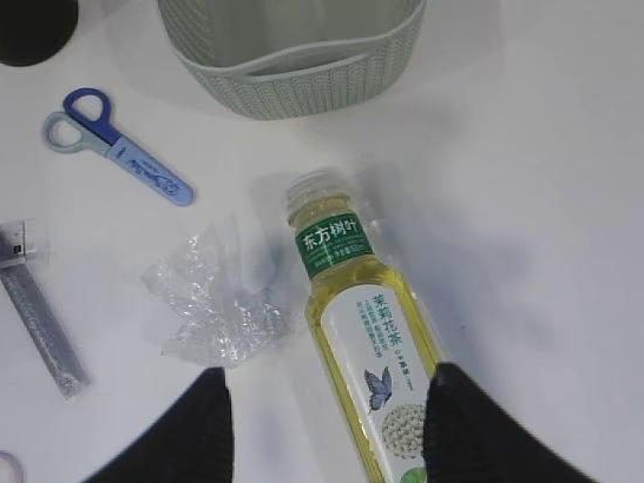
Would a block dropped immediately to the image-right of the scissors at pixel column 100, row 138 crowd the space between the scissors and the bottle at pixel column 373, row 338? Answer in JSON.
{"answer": "yes"}
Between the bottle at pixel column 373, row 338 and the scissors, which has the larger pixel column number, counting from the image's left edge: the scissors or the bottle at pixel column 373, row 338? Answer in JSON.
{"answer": "the bottle"}
